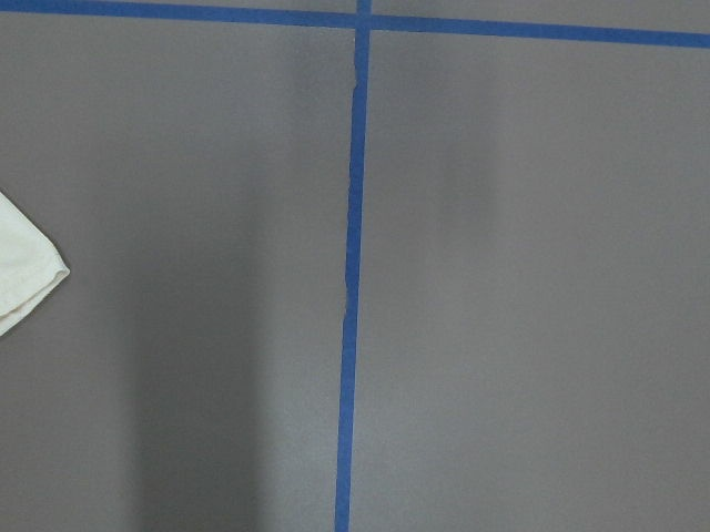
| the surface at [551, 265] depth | 36.0 centimeters. |
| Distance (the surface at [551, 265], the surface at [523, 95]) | 12.0 centimeters. |
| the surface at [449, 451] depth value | 36.1 centimeters. |
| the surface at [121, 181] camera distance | 34.8 centimeters. |
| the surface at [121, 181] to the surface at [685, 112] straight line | 39.4 centimeters. |
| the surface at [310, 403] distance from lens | 35.7 centimeters. |
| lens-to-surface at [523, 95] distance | 35.6 centimeters. |
